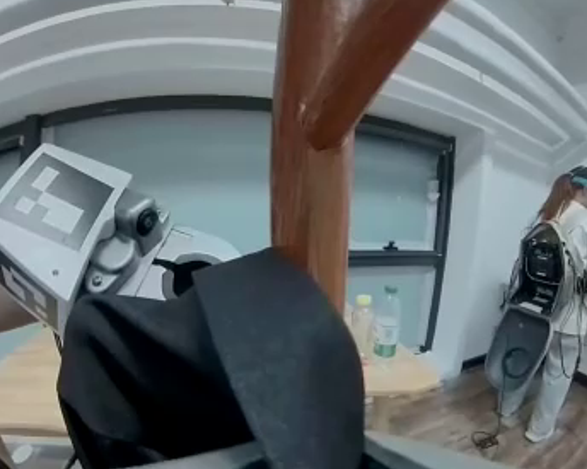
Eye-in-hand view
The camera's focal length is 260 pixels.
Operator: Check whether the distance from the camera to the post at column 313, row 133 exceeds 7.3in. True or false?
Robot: false
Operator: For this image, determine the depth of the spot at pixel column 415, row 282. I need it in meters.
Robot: 1.771
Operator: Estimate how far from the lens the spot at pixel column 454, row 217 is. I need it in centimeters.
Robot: 167.5
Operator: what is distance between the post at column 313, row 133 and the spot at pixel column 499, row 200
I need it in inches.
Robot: 80.7
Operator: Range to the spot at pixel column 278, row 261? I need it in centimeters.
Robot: 10.0
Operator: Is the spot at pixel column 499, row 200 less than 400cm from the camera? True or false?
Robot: true
